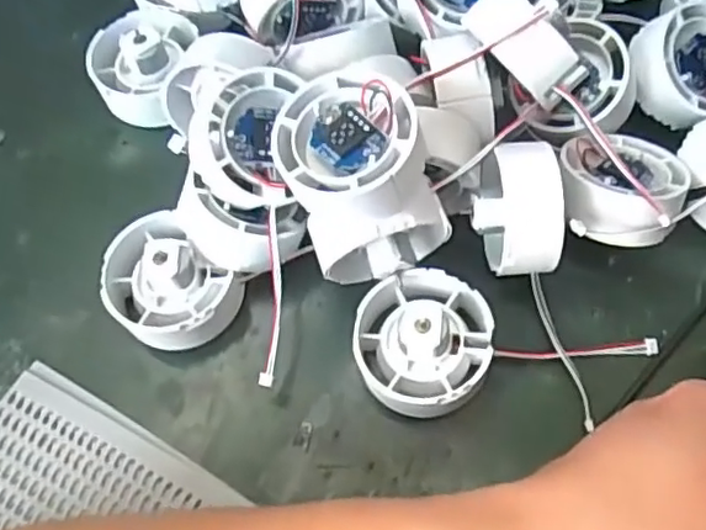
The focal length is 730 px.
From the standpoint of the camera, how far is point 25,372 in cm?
31.2

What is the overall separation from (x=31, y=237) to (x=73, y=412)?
0.284 ft

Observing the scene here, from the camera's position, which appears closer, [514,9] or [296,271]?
[514,9]

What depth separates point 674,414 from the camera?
8.85 inches

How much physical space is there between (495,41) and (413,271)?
0.316 feet

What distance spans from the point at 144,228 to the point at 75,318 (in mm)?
49

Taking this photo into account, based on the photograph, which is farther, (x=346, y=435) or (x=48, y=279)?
(x=48, y=279)

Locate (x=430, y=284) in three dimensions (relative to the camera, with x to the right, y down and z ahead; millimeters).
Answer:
(31, 8, 294)

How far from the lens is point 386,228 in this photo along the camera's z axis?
0.273 metres

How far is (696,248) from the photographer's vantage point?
319 millimetres

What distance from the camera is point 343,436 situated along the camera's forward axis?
29.2 centimetres

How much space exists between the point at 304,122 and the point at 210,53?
7.0 centimetres

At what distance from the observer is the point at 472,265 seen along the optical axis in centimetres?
31.6

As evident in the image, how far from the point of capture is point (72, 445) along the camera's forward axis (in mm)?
299

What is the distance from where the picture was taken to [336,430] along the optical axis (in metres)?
0.294

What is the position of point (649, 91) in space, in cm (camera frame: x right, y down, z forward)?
(13.6, -7.9, 32.5)

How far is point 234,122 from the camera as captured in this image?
283 mm

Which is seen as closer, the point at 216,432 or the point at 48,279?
the point at 216,432

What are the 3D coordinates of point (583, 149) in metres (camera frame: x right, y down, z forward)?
(0.099, -0.049, 0.307)

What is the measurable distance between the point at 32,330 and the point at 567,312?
0.227 meters

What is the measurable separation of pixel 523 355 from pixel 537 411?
0.023 meters
